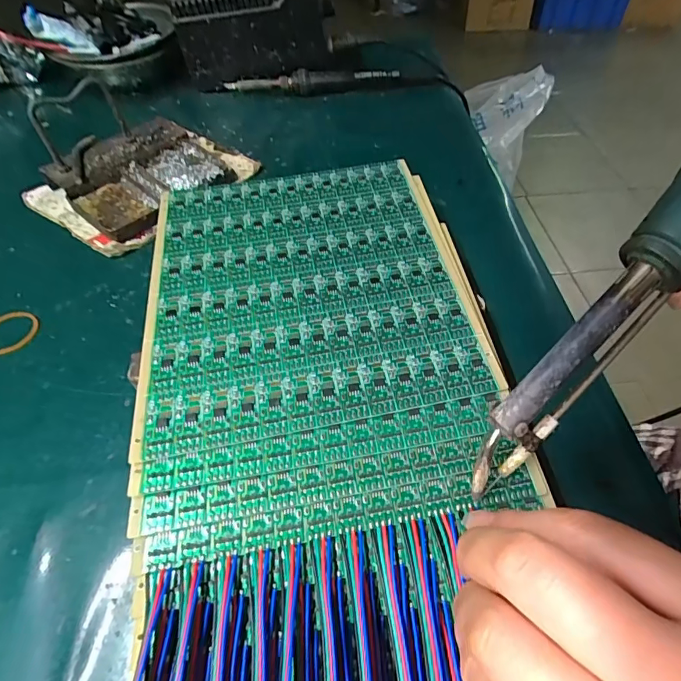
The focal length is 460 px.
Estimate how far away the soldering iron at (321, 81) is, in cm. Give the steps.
Edges: (223, 83), (448, 81)
Actual size across the view ≈ 23.5 cm
Size in pixels = √((448 − 223)² + (83 − 81)²) = 225 px
Depth = focal length × actual size ÷ size in pixels = 460 × 23.5 ÷ 225 = 48.0 cm
